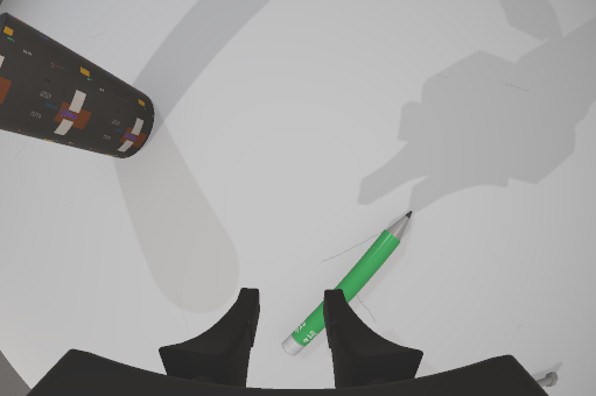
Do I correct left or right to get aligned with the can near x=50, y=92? From the hand's current position, the can near x=50, y=92 is to the left.
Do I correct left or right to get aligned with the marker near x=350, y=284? From the hand's current position, the marker near x=350, y=284 is to the right.
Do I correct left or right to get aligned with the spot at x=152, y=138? From the hand's current position, the spot at x=152, y=138 is to the left.
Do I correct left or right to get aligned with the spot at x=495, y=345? From the hand's current position, the spot at x=495, y=345 is to the right.
